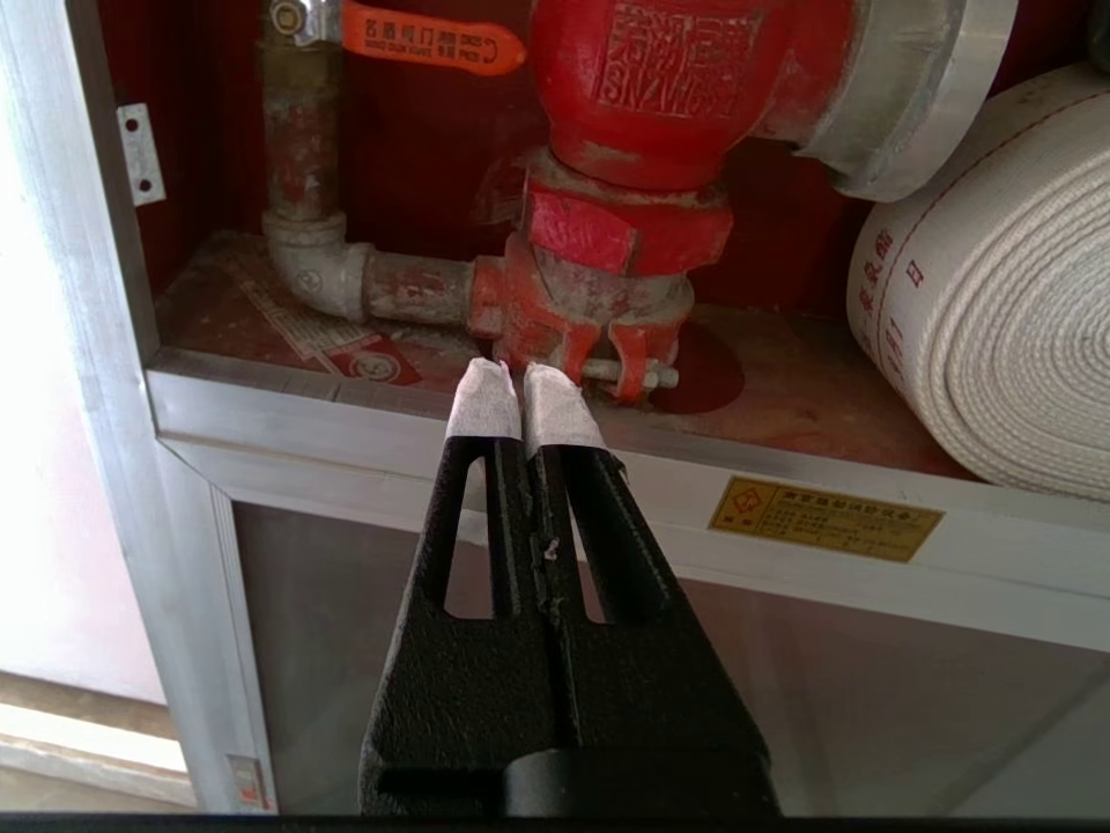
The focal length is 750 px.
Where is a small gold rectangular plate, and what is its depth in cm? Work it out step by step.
Location: (824, 518)
Edge pixels: (719, 501), (926, 538)
Apparent size = sqrt((926 - 719)**2 + (538 - 501)**2) = 210 px
True size ~ 9.3 cm
Distance = focal length * true size / apparent size = 750 * 9.3 / 210 = 33.2 cm
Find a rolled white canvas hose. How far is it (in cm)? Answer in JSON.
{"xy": [1041, 312], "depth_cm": 29.9}
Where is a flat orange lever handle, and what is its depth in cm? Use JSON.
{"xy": [428, 41], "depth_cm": 28.1}
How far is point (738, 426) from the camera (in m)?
0.352
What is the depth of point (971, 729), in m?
0.414
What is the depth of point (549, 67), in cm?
29.0
